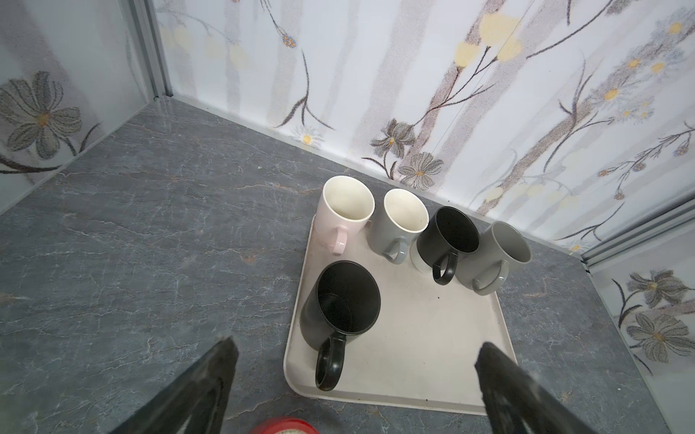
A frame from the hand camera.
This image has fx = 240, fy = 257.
How far are the surface at (633, 222) and the surface at (435, 295) from each other? Reply in plain English.
=> ~62.1 cm
Not the pixel distance, the real one: how far is the surface at (401, 385) from the surface at (130, 230)? Reply in plain English.
=> 41.1 cm
Using depth, how far is the surface at (167, 309) from the surface at (358, 15)? Reply in plain English.
=> Around 48.7 cm.
Please verify whether the lens is less than 30 cm from the surface at (633, 222). Write 1 for yes and 0 for no.
=> 0
The surface at (435, 23) closer than the surface at (401, 385)? Write 1 for yes and 0 for no.
=> 0
Please tell me the depth of the surface at (130, 230) as seen from the camera. Reply in plain English.
=> Roughly 32.0 cm.
